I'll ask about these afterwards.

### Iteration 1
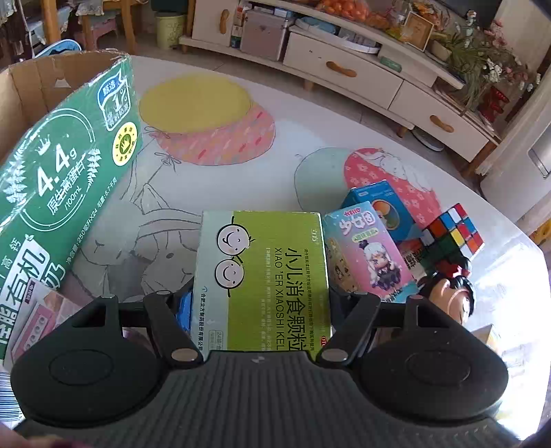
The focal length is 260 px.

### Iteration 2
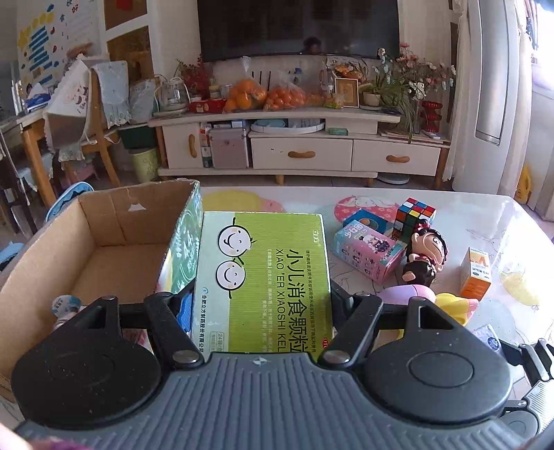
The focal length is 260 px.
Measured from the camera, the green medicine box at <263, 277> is eleven centimetres away.
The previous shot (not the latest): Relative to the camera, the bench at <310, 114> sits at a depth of twenty-nine centimetres.
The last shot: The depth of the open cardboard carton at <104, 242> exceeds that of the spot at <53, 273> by eleven centimetres.
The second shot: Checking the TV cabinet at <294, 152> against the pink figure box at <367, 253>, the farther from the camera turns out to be the TV cabinet.
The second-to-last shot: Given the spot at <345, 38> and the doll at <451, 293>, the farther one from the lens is the spot at <345, 38>.
